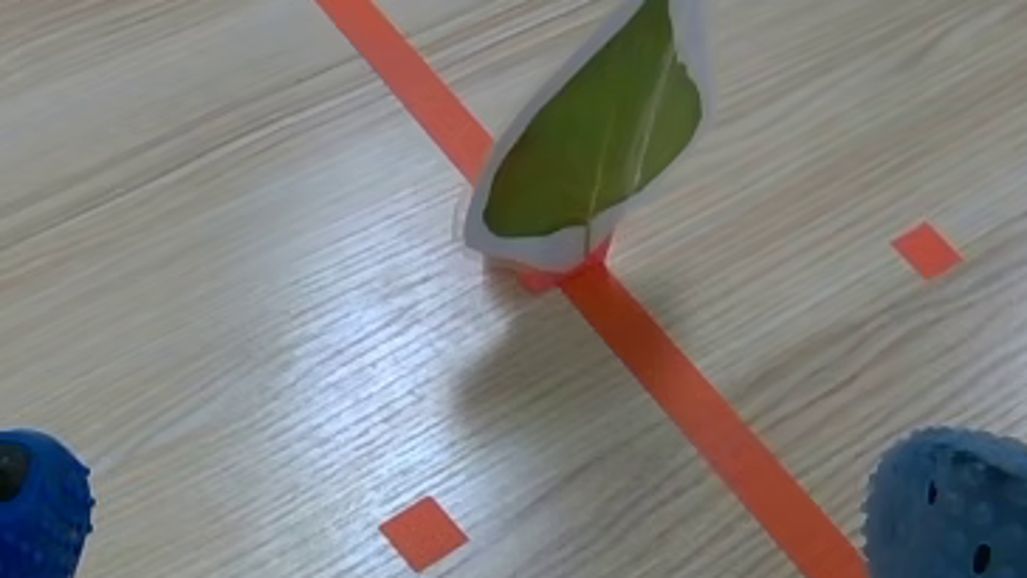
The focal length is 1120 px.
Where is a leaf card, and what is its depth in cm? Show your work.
Location: (627, 100)
Opposite edges: (490, 255), (704, 19)
Apparent size = √((704 − 490)² + (255 − 19)²) = 319 px
Physical size ≈ 9.3 cm
Depth = focal length × physical size / apparent size = 1120 × 9.3 / 319 = 32.7 cm
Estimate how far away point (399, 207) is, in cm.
39.9
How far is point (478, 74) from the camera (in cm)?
43.0
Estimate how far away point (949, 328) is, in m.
0.379
